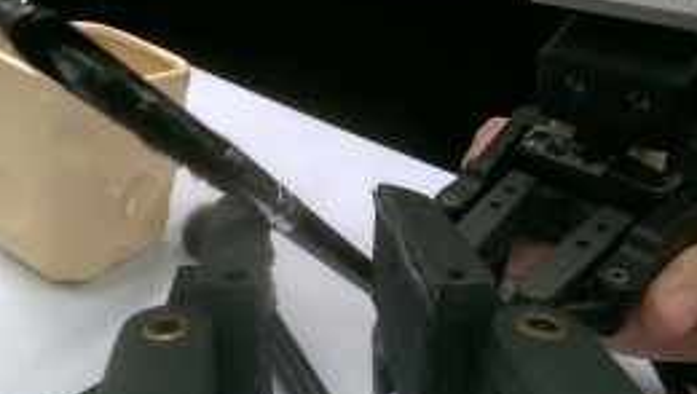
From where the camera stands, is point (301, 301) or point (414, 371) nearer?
point (414, 371)

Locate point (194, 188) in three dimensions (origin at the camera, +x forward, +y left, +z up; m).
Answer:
(0.391, 0.107, 0.005)

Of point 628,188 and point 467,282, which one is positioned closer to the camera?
point 467,282

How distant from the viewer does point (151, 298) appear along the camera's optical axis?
285 mm

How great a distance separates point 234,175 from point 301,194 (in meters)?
0.340

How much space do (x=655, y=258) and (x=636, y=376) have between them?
0.713 feet

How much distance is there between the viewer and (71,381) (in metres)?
0.228

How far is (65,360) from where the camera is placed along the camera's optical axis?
0.235 meters

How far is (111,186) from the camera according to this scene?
25.6cm

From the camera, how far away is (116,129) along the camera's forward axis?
242mm

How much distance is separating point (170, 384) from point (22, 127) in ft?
0.714

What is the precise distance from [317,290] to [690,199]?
197 mm

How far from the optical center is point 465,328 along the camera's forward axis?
0.079 metres

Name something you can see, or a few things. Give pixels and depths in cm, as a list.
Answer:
- pen (156,119): 7.6 cm

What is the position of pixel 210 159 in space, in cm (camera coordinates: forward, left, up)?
(8.2, 2.0, 0.5)

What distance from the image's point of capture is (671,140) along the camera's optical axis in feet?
0.593

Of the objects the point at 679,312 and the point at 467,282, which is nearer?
the point at 467,282

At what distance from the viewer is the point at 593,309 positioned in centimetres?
16.7
